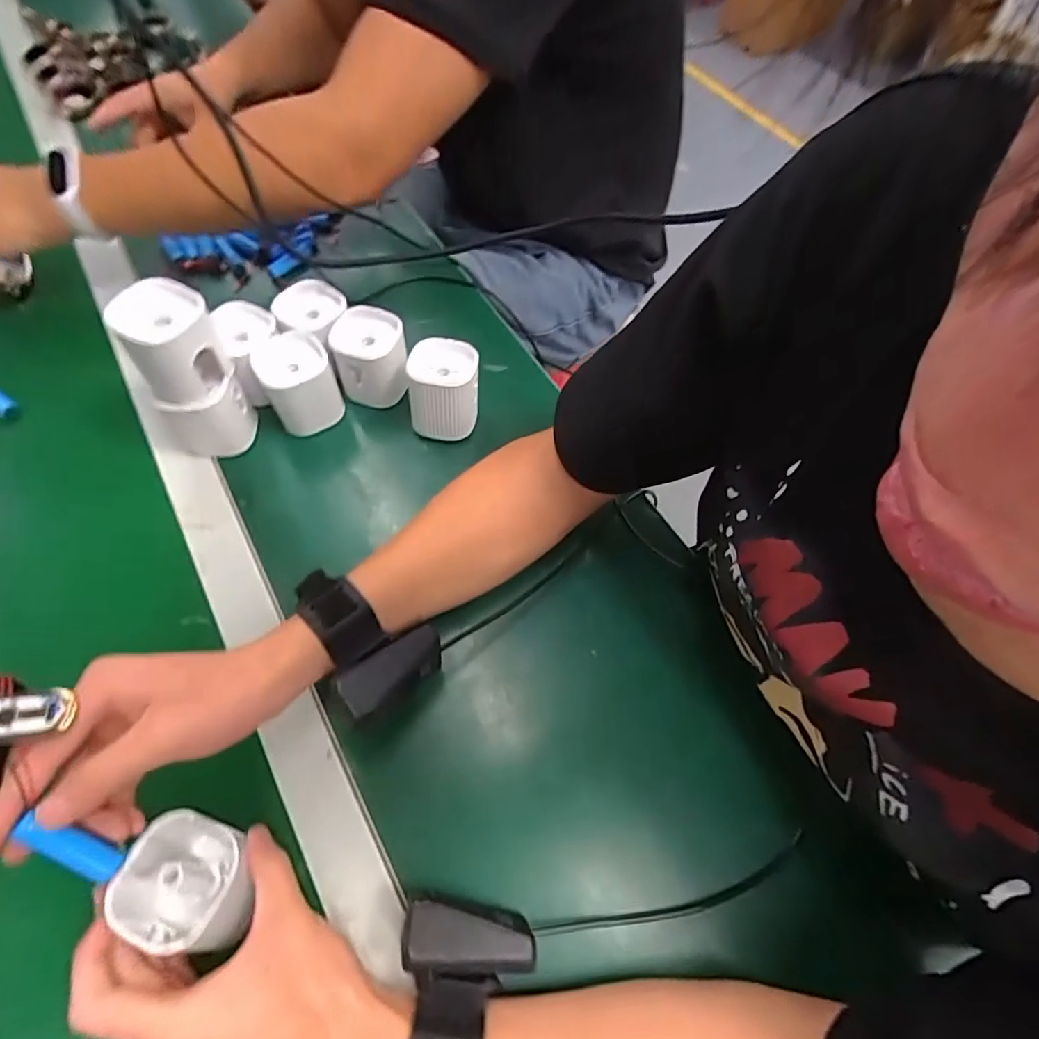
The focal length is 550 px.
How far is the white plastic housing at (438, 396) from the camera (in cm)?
46.3
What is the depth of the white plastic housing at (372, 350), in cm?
48.2
